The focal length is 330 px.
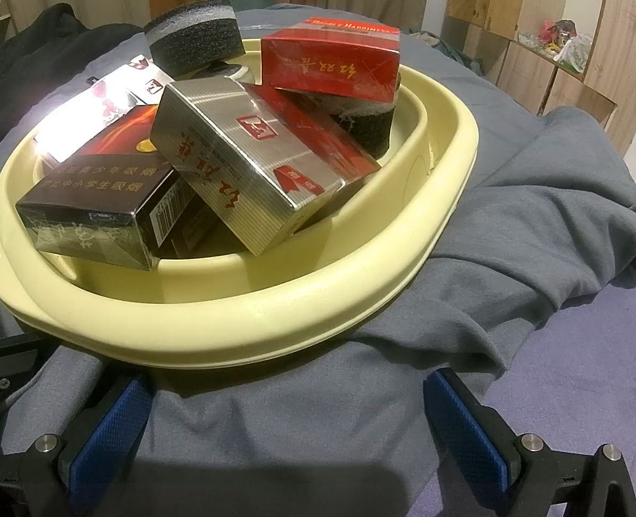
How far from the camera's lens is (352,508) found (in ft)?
0.270

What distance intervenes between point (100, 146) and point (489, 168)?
0.230 metres

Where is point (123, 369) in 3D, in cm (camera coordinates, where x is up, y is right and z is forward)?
(-3.8, -6.6, 9.7)

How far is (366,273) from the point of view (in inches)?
3.78

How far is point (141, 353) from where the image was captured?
79 millimetres

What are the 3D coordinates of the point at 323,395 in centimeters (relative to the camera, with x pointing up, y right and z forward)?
(-4.6, 0.2, 10.7)

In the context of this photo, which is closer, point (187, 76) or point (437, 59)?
point (187, 76)

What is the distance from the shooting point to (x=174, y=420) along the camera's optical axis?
3.79 inches

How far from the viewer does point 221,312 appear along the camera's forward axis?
8.2 centimetres

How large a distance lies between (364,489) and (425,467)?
22mm

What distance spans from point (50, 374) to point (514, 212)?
0.641 feet

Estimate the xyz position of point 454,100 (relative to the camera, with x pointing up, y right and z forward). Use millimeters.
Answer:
(91, 80, 167)

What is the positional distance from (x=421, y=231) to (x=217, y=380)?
0.086m

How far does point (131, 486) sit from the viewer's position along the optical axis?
7.7cm

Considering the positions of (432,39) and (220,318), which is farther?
(432,39)

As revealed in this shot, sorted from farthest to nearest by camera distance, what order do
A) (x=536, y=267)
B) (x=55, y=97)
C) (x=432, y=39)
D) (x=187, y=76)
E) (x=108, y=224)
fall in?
(x=432, y=39) > (x=55, y=97) > (x=187, y=76) > (x=536, y=267) > (x=108, y=224)

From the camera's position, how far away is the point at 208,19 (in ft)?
0.634

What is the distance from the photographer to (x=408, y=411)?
106mm

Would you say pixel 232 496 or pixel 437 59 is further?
pixel 437 59

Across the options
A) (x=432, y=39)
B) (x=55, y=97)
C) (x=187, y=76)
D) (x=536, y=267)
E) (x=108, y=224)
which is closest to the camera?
(x=108, y=224)

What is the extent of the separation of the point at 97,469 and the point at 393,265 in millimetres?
101

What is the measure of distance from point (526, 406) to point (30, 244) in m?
0.196

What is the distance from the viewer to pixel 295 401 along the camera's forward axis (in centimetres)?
10.5
